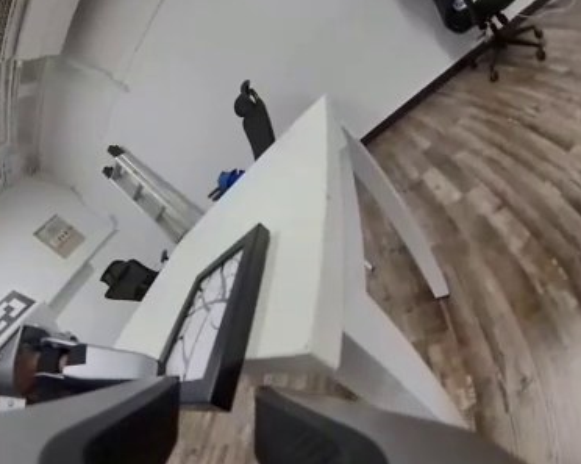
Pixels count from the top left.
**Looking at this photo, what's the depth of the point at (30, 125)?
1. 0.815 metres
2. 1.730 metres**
2

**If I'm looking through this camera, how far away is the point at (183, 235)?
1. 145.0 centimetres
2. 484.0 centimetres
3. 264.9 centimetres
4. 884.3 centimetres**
3

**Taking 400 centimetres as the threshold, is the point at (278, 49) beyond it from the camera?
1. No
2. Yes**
1

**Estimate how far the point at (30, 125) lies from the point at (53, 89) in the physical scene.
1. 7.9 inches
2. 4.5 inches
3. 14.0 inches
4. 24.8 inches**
4

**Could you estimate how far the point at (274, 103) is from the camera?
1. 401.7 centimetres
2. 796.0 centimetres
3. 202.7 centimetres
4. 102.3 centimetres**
3

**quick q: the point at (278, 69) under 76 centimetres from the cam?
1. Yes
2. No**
2

